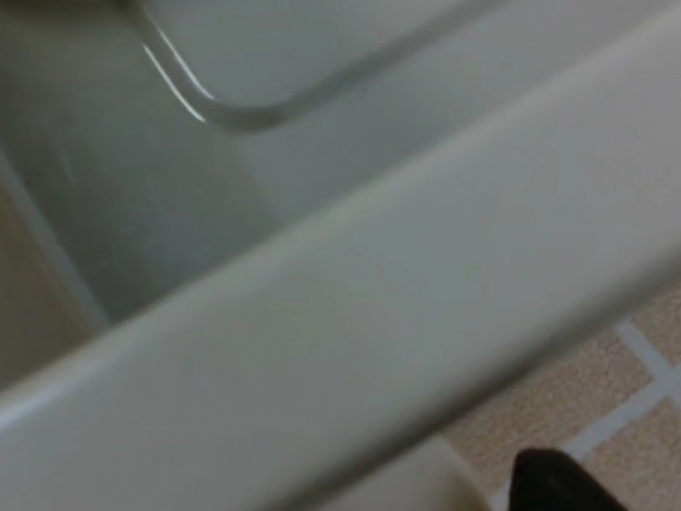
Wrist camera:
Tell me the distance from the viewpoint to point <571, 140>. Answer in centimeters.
6.3 cm
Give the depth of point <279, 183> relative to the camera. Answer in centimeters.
15.9 cm
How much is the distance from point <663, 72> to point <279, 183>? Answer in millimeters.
98 mm
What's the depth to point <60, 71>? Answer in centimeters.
16.7 cm
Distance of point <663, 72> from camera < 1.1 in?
Nope
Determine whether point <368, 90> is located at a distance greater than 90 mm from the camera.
Yep
